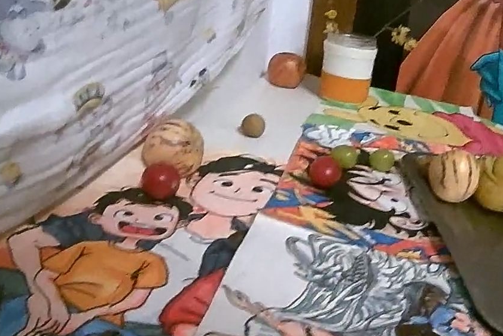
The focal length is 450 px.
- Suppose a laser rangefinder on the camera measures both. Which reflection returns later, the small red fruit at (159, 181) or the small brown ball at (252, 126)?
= the small brown ball
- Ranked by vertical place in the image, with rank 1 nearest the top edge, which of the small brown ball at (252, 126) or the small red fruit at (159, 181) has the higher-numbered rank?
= the small red fruit
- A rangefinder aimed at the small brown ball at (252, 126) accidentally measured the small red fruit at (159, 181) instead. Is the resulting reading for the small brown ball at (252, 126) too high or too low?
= too low
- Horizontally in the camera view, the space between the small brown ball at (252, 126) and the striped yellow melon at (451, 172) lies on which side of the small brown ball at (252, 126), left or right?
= right
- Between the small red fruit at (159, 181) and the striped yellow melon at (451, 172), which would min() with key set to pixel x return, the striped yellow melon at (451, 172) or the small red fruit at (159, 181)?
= the small red fruit
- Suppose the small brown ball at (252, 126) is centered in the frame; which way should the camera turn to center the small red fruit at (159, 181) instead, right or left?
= left
